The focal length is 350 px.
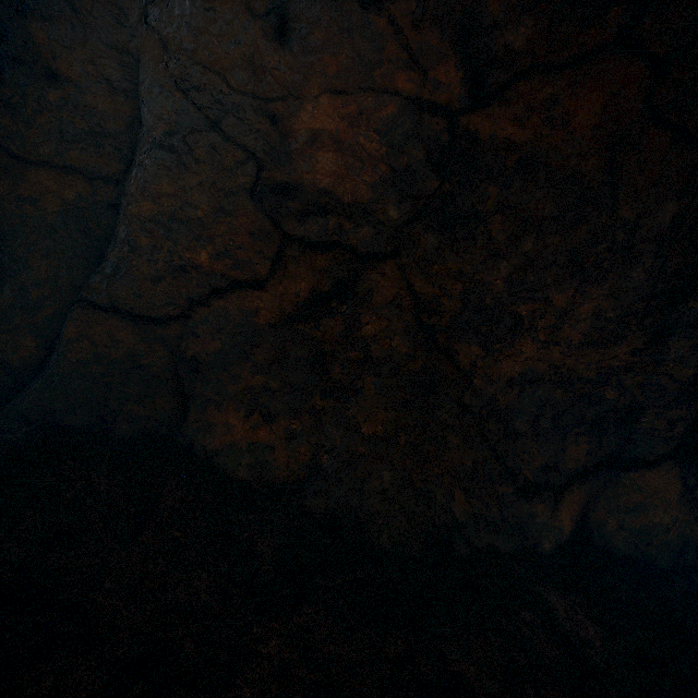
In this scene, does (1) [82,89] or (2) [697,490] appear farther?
(2) [697,490]

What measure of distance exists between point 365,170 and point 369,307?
142cm

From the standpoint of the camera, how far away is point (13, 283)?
138 inches

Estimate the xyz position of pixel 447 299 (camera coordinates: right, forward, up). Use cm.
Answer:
(105, 373, 53)

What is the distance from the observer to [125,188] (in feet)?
12.1

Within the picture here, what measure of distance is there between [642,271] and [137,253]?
5192 millimetres

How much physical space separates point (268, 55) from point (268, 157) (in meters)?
0.85

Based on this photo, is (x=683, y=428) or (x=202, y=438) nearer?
(x=202, y=438)

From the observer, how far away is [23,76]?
3410 mm

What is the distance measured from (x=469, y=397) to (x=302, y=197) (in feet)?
9.10

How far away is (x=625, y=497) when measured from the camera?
4156 mm

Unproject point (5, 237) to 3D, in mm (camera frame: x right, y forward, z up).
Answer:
(-3438, 3498, 1120)

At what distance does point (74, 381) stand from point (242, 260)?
1.84m

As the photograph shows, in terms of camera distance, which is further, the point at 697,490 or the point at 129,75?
the point at 697,490

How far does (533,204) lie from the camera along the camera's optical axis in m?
3.43

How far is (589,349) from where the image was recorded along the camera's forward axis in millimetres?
3936

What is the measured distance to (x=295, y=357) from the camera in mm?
3668

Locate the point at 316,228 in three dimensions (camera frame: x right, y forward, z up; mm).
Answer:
(-334, 3621, 1250)

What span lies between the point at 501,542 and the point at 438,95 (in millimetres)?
4332

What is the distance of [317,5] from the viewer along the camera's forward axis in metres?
3.02

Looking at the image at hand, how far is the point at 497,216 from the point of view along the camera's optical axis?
3.57 meters
